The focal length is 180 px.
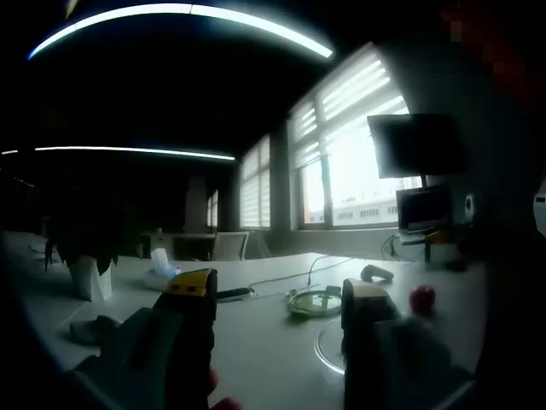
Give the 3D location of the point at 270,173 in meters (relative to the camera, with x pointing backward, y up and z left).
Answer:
(-3.068, 0.383, 0.129)

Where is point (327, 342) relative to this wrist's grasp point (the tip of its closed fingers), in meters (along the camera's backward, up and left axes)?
(-0.111, -0.211, -0.091)

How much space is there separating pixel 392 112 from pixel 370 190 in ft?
2.45

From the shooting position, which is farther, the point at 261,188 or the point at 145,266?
the point at 261,188

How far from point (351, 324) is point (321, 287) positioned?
566mm

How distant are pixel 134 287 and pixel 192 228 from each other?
14.700 ft

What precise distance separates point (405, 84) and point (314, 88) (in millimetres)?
1374

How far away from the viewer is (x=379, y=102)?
4.344ft

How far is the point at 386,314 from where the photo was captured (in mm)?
61

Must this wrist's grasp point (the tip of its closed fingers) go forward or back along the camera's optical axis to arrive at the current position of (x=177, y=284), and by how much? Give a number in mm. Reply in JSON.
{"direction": "back", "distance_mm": 41}

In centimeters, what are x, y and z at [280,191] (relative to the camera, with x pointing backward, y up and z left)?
(-273.9, 7.0, -4.0)

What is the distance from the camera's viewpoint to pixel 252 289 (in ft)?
1.74

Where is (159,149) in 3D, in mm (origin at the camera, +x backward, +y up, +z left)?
(-3281, 1020, 2589)

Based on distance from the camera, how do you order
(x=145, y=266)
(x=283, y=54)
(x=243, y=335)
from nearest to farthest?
(x=243, y=335) < (x=145, y=266) < (x=283, y=54)

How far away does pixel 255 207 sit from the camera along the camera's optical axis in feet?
11.97

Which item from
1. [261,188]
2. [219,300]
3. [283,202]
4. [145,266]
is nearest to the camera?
[219,300]

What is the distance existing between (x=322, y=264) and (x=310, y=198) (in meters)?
1.41

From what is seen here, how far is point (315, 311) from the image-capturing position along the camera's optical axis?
37.0cm

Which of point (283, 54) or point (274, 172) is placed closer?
point (283, 54)

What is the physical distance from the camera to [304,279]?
0.66m

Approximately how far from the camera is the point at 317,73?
2.07 metres

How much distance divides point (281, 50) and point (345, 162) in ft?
5.29

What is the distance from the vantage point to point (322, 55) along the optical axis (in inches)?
58.45

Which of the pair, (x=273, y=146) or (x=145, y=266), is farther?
(x=273, y=146)

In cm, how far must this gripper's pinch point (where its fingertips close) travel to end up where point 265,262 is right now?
96.1

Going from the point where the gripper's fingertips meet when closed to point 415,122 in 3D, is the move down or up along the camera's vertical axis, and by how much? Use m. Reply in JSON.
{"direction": "up", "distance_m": 0.472}

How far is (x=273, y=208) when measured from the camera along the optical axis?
113.10 inches
